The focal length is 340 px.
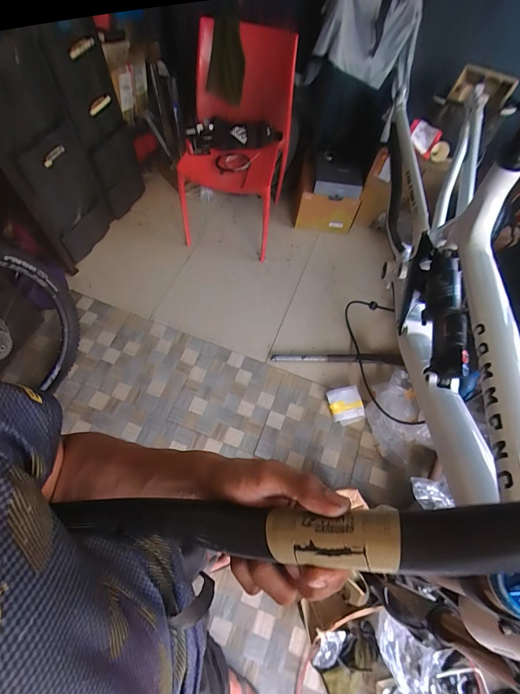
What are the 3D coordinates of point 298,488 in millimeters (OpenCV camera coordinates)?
(27, 99, 235)

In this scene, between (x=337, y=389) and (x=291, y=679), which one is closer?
(x=291, y=679)

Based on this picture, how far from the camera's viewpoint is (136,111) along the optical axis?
1.639 m

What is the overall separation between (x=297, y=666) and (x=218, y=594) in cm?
32.5

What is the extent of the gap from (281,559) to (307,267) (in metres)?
1.750

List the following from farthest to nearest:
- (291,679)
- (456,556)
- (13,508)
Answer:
(291,679) > (13,508) > (456,556)

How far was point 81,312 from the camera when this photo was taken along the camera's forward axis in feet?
5.227

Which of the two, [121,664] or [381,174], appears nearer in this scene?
[121,664]

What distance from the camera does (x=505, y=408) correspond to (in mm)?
347

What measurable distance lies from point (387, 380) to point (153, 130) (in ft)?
5.549

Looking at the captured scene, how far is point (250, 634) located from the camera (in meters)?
1.112

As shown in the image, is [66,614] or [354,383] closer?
[66,614]

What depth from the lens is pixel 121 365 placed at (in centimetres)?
152.5

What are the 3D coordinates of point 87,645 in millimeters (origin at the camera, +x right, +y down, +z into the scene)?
(-122, 211, 238)

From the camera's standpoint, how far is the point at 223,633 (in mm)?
1102

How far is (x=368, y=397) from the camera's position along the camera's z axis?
1.485 meters

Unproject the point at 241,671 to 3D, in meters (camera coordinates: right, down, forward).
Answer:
(-0.058, 1.025, 1.062)

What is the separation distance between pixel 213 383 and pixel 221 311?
0.536 m

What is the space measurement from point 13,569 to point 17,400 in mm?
153

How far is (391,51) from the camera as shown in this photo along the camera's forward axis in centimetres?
142.9

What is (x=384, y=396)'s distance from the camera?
1455 mm

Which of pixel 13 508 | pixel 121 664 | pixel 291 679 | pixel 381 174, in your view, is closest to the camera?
pixel 13 508

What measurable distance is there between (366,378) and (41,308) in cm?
152.6
